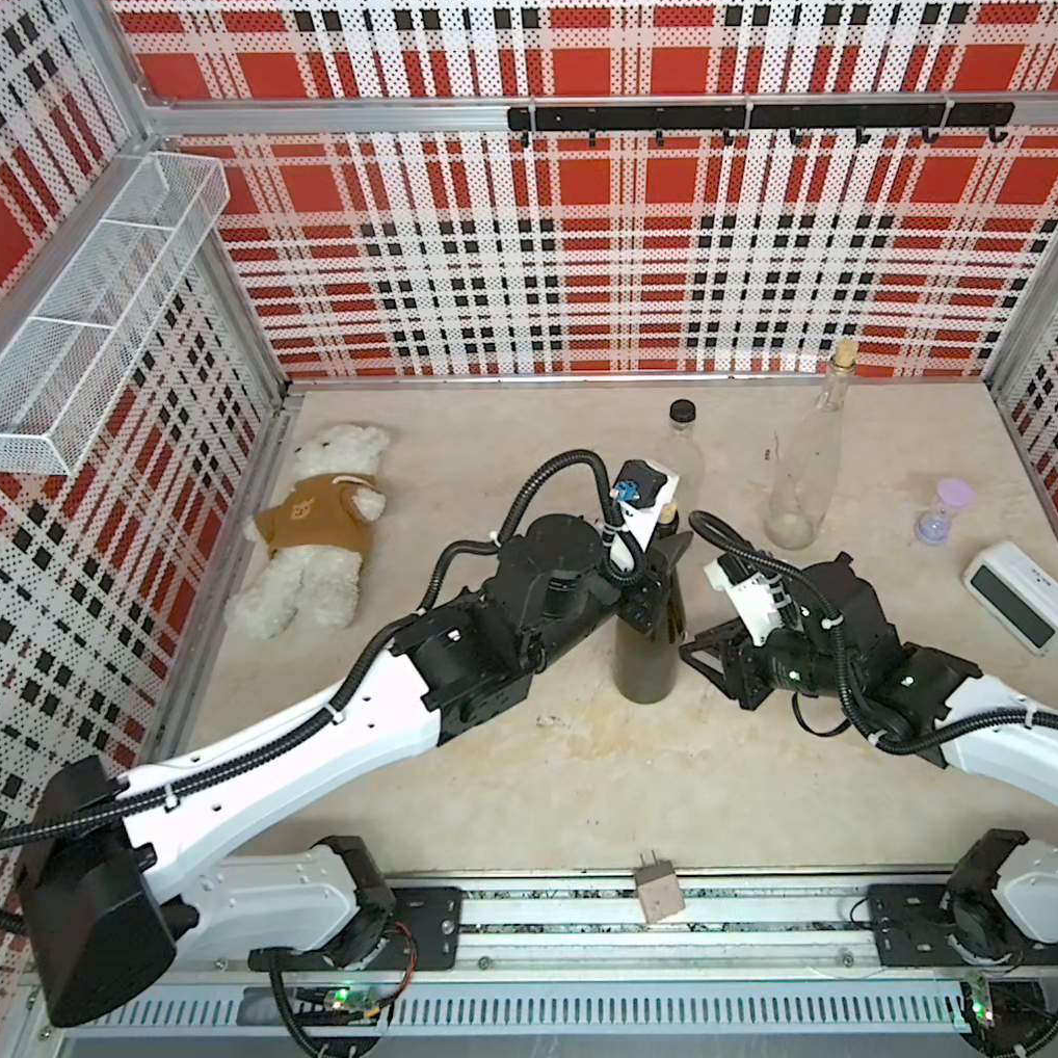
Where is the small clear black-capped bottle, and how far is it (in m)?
(682, 412), 0.843 m
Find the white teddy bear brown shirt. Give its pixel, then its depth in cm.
(313, 535), 98.1 cm
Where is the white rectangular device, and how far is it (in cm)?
(1000, 578), 93.1 cm
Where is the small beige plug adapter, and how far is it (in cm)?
(660, 893), 75.0 cm
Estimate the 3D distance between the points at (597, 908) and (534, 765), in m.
0.156
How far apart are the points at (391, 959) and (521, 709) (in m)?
0.271
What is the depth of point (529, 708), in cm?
89.7
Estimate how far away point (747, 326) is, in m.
1.230
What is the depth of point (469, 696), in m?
0.512
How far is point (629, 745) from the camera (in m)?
0.868
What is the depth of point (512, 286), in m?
1.156
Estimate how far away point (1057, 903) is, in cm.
58.2
